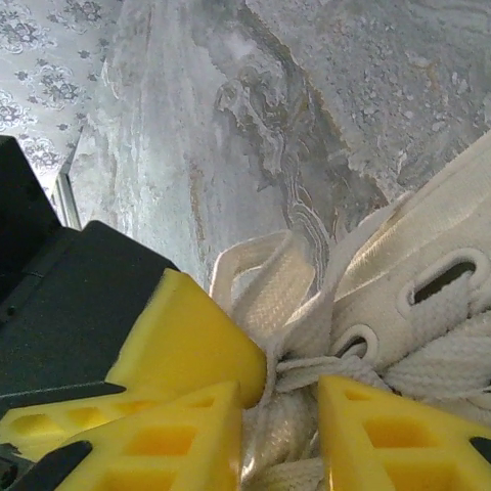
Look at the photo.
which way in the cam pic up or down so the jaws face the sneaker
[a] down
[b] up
b
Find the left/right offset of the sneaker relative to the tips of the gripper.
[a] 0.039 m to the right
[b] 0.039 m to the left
a
